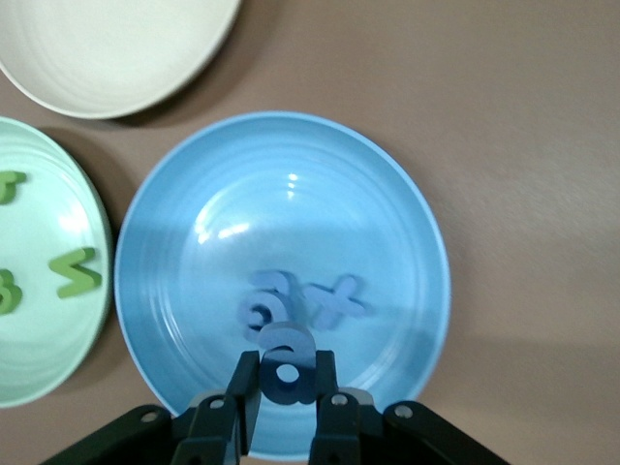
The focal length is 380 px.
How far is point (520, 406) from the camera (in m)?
0.21
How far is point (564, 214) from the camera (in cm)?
20.4
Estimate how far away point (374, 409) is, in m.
0.12
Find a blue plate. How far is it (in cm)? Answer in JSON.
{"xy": [281, 191], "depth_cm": 23.2}
